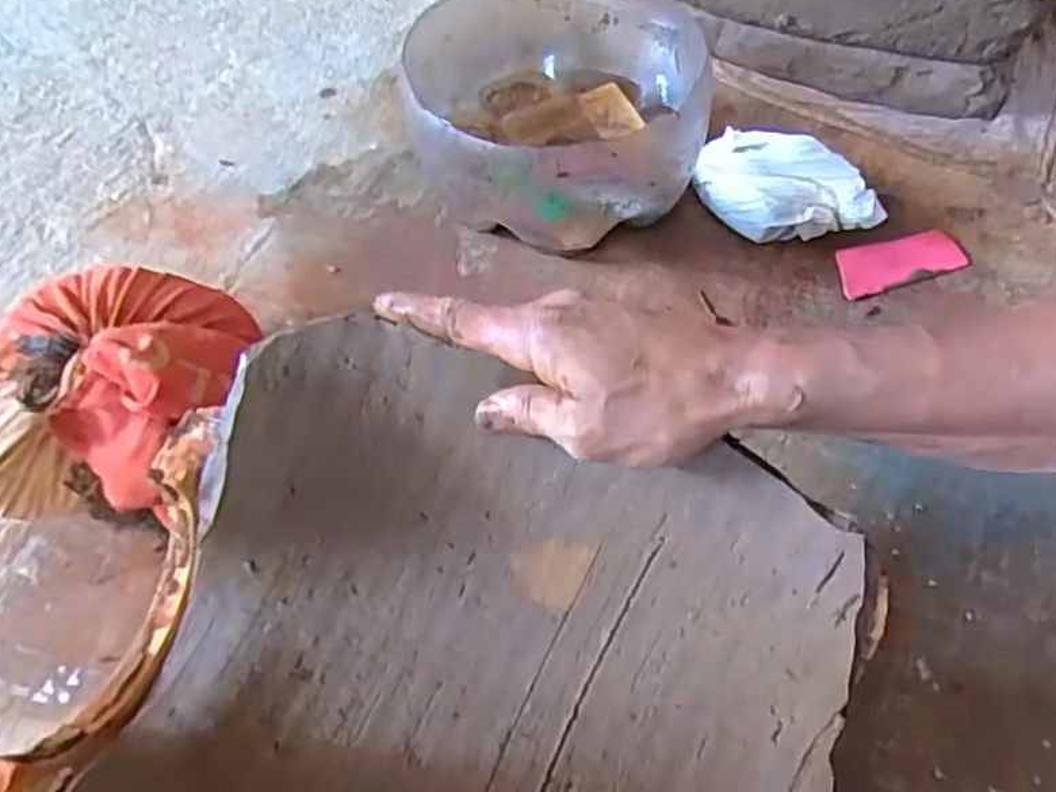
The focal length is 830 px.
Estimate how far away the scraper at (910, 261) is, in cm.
68.2
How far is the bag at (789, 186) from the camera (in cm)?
68.2
